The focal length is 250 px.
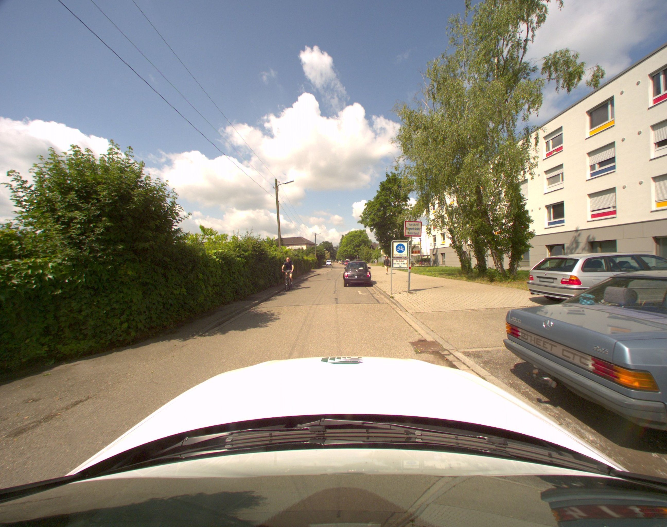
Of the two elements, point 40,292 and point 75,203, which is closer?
point 40,292

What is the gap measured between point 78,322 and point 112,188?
2.37m

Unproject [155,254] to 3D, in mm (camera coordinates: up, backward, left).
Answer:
(172, -5427, 3981)

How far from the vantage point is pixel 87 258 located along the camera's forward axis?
430 cm

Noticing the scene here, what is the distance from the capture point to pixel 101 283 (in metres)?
4.47

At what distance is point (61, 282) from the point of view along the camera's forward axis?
13.5 ft

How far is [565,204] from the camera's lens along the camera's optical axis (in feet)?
61.5

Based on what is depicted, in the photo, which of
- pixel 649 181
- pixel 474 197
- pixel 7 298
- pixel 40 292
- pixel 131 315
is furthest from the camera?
pixel 649 181

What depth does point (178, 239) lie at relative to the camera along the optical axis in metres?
5.65

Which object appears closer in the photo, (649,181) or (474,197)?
(474,197)

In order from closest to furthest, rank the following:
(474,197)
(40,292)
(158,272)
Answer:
(40,292) → (158,272) → (474,197)

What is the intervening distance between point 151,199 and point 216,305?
14.7 ft

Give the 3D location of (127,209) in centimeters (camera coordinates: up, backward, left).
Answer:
(96, -458, 386)

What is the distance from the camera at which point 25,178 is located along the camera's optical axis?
158 inches

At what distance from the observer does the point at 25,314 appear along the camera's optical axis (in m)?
3.86

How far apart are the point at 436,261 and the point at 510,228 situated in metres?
33.4

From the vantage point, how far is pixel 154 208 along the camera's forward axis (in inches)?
190

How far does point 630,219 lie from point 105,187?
2372 cm

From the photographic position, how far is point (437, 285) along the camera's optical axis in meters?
11.9

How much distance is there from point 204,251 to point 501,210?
11.4 m

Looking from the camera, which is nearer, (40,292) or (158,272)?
(40,292)

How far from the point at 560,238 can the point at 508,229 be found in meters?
11.9

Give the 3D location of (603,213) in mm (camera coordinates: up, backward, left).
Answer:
(3110, -16375, -17435)
